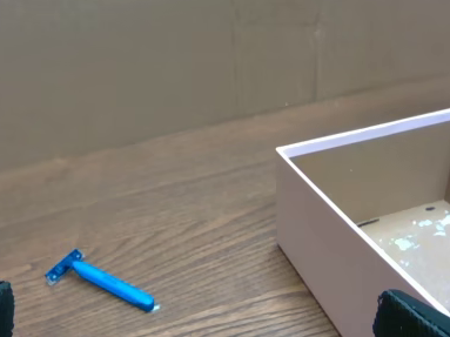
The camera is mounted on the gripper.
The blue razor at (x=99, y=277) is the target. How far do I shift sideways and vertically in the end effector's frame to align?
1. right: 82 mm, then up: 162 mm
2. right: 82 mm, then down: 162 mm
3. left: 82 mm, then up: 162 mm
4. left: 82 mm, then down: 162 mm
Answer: 4
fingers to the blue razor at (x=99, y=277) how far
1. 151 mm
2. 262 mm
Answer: 2
